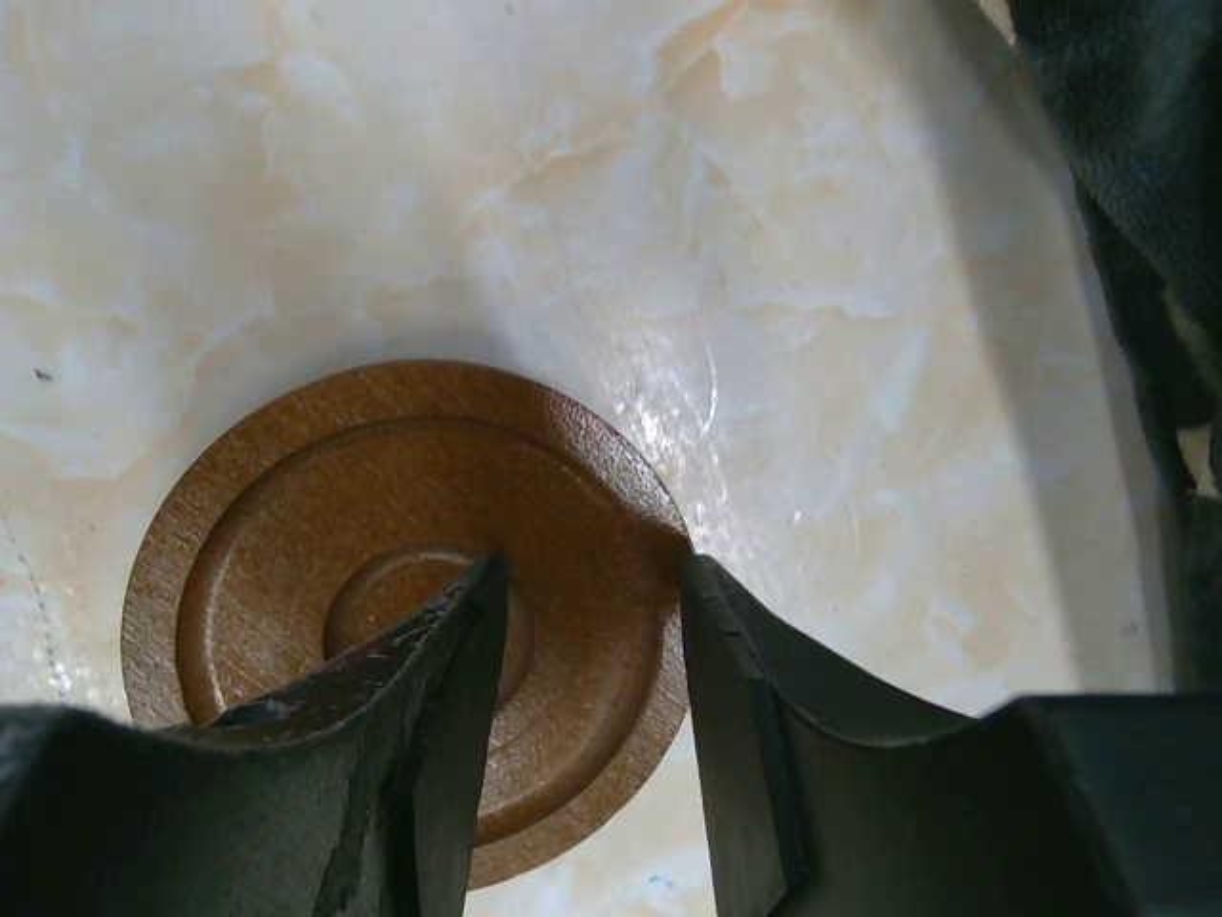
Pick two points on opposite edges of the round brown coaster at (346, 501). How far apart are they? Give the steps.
Physical size: about 10.9 cm
Opposite edges: (182, 477), (680, 720)
Size in pixels = sqrt((680 - 182)^2 + (720 - 477)^2) = 554 px
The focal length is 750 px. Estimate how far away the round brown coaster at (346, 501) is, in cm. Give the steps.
Distance from the camera = focal length * physical size / size in pixels = 750 * 10.9 / 554 = 14.8 cm
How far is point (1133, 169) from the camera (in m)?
0.138
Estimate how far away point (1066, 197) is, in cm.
16.8
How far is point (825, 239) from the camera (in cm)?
15.8
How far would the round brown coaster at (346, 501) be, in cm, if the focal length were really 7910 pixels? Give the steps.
Distance from the camera = focal length * physical size / size in pixels = 7910 * 10.9 / 554 = 155.6 cm
